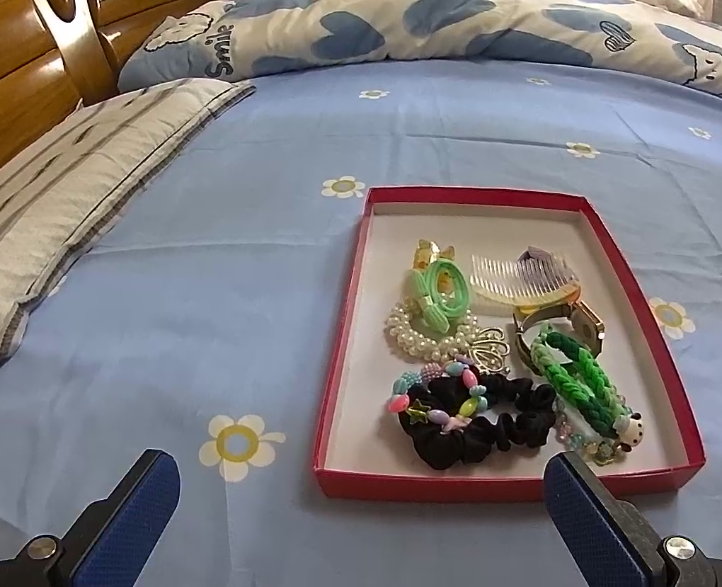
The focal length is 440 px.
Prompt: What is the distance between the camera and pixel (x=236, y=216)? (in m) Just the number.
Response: 0.438

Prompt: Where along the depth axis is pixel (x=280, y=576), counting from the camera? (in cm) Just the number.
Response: 17.6

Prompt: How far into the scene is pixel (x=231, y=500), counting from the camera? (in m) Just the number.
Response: 0.207

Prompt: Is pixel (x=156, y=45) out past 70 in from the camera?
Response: no

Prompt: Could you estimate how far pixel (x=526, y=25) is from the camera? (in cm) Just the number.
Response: 75.8

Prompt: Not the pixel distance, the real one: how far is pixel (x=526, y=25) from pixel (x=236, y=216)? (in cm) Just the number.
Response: 75.9

